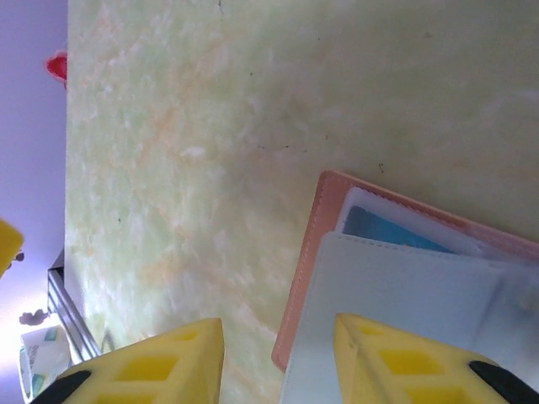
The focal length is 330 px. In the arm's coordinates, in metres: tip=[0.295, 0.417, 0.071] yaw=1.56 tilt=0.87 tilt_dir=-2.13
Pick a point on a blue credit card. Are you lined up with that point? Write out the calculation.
Blue credit card: pixel (362, 223)
Spot straight below the gripper: (343, 302)
Offset right in the image ~ 0.000 m
Offset up in the image ~ 0.027 m
Image right, in the arm's axes = (cos(yaw), sin(yaw)) = (cos(1.56), sin(1.56)) = (0.011, 1.000)
Image up, in the arm's axes = (-sin(yaw), cos(yaw)) = (-1.000, 0.011)
Move = offset right * image right + offset up * image up = 0.000 * (0.011, 1.000) + 0.027 * (-1.000, 0.011) = (-0.027, 0.000) m
Target = tip + move = (0.295, 0.417) + (-0.027, 0.000) = (0.268, 0.417) m
Length of the move = sqrt((-0.027)**2 + 0.000**2) = 0.027 m
Lined up (within 0.02 m)? 0.027 >= 0.02, so no
